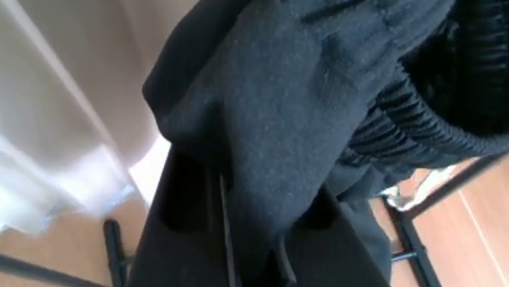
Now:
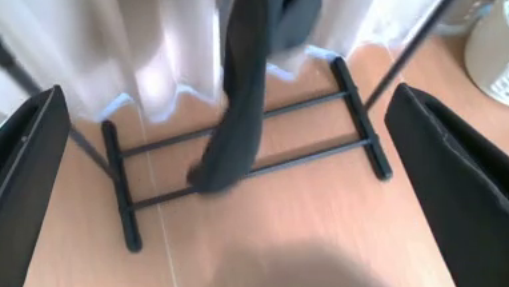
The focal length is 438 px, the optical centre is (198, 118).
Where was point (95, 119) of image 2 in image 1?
[96, 216]
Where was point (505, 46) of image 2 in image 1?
out of view
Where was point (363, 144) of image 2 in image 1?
[407, 258]
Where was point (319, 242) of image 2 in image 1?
out of view
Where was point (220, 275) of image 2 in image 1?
out of view
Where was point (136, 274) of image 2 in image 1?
out of view
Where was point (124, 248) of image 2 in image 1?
out of view
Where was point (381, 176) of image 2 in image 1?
out of view
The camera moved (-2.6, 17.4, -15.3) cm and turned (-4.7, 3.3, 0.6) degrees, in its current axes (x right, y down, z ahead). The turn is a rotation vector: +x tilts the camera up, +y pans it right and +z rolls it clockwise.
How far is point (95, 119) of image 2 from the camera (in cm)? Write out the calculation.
Match in image 1: (96, 216)
Lens distortion: small
Corrected for the turn = (96, 216) rotated by (4.7, -3.3, -0.6) degrees = (72, 181)
Shift in y = 181 - 119 = 62 px
Pixels from centre = 181 - 118 = 63 px
Depth = (focal length · move down - pixels from centre · move ahead) / shift = (438 · 17.4 - 63 · (-15.3)) / 62 = (7621.2 - (-963.9)) / 62 = 8585.1 / 62 = 138.5 cm
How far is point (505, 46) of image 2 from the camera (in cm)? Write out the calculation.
Match in image 1: out of view, so can't triangulate
Depth ≈ 115.4 cm
